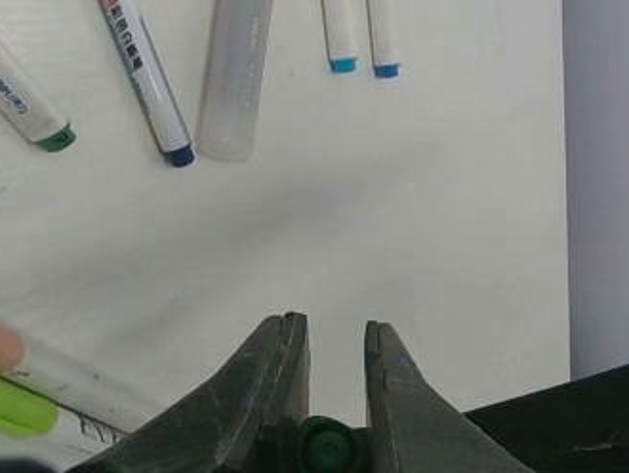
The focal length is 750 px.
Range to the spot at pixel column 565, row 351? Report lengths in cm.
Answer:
approx. 70.7 cm
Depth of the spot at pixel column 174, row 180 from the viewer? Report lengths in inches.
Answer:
approx. 11.0 in
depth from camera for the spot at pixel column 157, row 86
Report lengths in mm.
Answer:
approx. 260 mm
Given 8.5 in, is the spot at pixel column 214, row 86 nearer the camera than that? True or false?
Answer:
false
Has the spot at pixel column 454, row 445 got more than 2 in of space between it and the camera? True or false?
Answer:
true
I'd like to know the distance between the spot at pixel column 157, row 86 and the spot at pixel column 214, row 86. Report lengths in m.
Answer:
approx. 0.031 m
